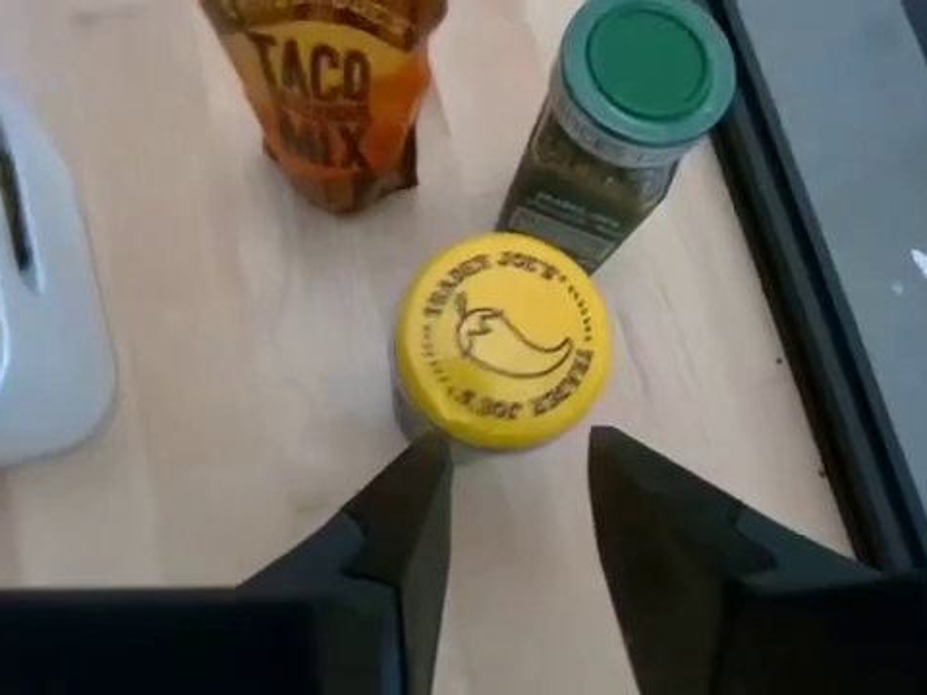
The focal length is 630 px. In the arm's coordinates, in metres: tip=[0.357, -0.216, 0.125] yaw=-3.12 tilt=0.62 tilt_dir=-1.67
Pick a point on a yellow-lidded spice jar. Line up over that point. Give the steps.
Yellow-lidded spice jar: at (501, 367)
Spot straight below the gripper: (495, 469)
Offset right in the picture ~ 0.000 m
Offset up in the picture ~ 0.020 m
Picture right, in the arm's axes = (cos(yaw), sin(yaw)) = (cos(-3.12), sin(-3.12)) = (-1.000, -0.022)
Picture up, in the arm's axes = (-sin(yaw), cos(yaw)) = (0.022, -1.000)
Move = offset right * picture right + offset up * picture up = 0.000 * (-1.000, -0.022) + 0.020 * (0.022, -1.000) = (0.000, -0.020) m
Target = tip + move = (0.357, -0.216) + (0.000, -0.020) = (0.357, -0.236) m
Length of the move = sqrt(0.000**2 + (-0.020)**2) = 0.02000 m
Lined up to begin with (within 0.02 m)? 0.02000 >= 0.02, so no
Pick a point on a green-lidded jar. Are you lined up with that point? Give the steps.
Green-lidded jar: at (626, 114)
Spot straight below the gripper: (495, 469)
Offset right in the picture ~ 0.033 m
Offset up in the picture ~ 0.084 m
Picture right, in the arm's axes = (cos(yaw), sin(yaw)) = (cos(-3.12), sin(-3.12)) = (-1.000, -0.022)
Picture up, in the arm's axes = (-sin(yaw), cos(yaw)) = (0.022, -1.000)
Move = offset right * picture right + offset up * picture up = 0.033 * (-1.000, -0.022) + 0.084 * (0.022, -1.000) = (-0.031, -0.085) m
Target = tip + move = (0.357, -0.216) + (-0.031, -0.085) = (0.326, -0.301) m
Length of the move = sqrt((-0.031)**2 + (-0.085)**2) = 0.090 m
Lined up (within 0.02 m)? 0.090 >= 0.02, so no
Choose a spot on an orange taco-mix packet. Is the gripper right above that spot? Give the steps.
Orange taco-mix packet: at (319, 99)
Spot straight below the gripper: (495, 469)
Offset right in the picture ~ -0.047 m
Offset up in the picture ~ 0.108 m
Picture right, in the arm's axes = (cos(yaw), sin(yaw)) = (cos(-3.12), sin(-3.12)) = (-1.000, -0.022)
Picture up, in the arm's axes = (-sin(yaw), cos(yaw)) = (0.022, -1.000)
Move = offset right * picture right + offset up * picture up = -0.047 * (-1.000, -0.022) + 0.108 * (0.022, -1.000) = (0.049, -0.107) m
Target = tip + move = (0.357, -0.216) + (0.049, -0.107) = (0.406, -0.323) m
Length of the move = sqrt(0.049**2 + (-0.107)**2) = 0.118 m
Lined up (within 0.02 m)? 0.118 >= 0.02, so no
